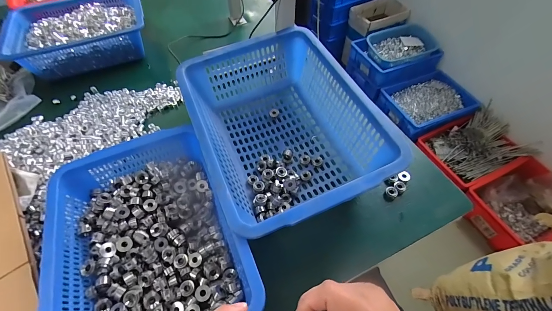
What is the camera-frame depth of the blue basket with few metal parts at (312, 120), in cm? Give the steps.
Opposite edges: (223, 211), (407, 138)
Real size across the line of sight ≈ 35.4 cm
Apparent size = √((407 - 223)² + (211 - 138)²) = 198 px
Focal length ≈ 260 px
Distance = focal length · real size / apparent size = 260 · 35.4 / 198 = 46.5 cm
